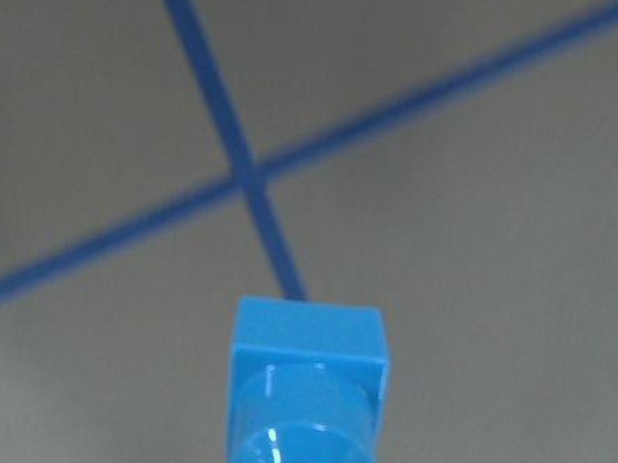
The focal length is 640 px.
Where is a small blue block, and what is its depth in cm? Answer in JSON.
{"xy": [308, 361], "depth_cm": 14.1}
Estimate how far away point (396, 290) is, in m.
0.299
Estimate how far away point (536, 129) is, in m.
0.288
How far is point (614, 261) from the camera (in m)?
0.309
